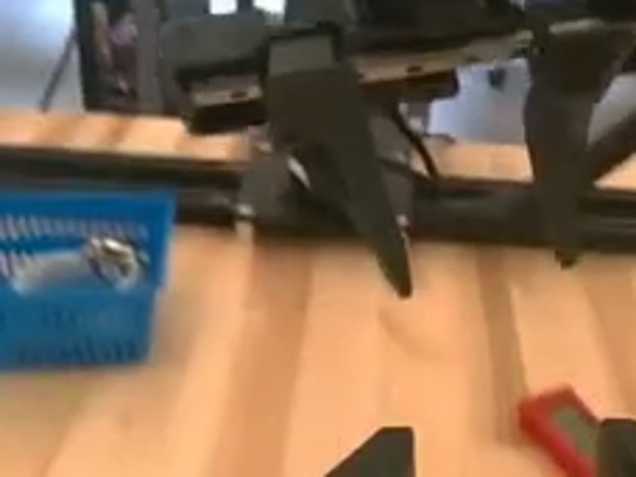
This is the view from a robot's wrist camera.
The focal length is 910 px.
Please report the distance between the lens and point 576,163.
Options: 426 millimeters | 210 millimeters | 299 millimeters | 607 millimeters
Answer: 299 millimeters
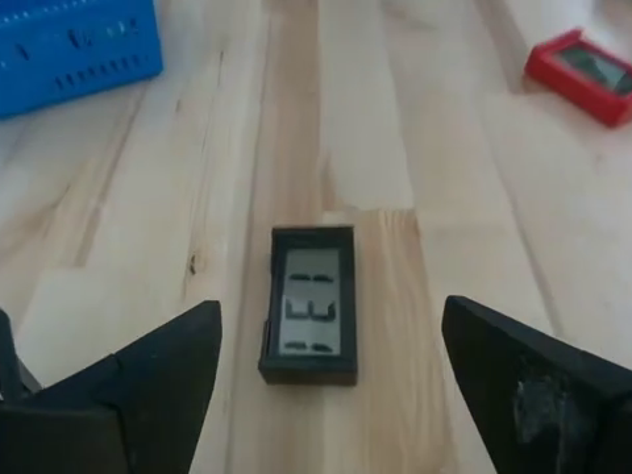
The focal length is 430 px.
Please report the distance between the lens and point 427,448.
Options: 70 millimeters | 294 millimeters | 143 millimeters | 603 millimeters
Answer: 143 millimeters
